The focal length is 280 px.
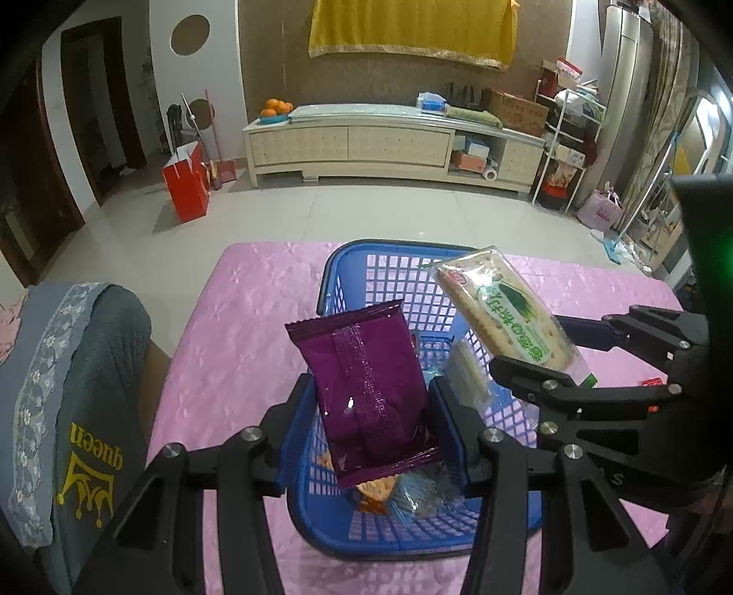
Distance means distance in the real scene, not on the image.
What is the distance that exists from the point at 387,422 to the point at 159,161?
3307 millimetres

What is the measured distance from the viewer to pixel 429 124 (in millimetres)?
1199

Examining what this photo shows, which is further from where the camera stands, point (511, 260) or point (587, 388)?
point (511, 260)

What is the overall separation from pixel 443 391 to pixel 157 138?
11.514 ft

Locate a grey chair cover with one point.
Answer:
(69,412)

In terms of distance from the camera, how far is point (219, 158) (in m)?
1.57

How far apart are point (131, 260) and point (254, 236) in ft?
2.53

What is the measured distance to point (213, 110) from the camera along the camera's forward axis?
4.204ft

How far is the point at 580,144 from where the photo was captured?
3.657 feet

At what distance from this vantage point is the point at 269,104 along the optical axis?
3.835ft

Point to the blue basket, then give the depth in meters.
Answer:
(348, 540), 0.120 meters

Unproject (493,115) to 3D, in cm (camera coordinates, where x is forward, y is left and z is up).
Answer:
(120.1, -69.0, 108.3)

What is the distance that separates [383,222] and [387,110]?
679mm

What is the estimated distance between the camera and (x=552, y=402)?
0.318 feet

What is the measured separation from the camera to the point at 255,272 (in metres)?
0.42

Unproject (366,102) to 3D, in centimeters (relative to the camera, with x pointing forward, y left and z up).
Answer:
(140.1, 2.5, 126.5)

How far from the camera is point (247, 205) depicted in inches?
52.80

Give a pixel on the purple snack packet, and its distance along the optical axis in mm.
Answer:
(367, 389), 112 mm

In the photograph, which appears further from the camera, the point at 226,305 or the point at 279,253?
the point at 279,253

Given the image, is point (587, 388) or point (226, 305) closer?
point (587, 388)

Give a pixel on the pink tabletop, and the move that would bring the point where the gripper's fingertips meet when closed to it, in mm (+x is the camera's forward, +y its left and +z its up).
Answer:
(238, 330), offset (222, 179, 4)
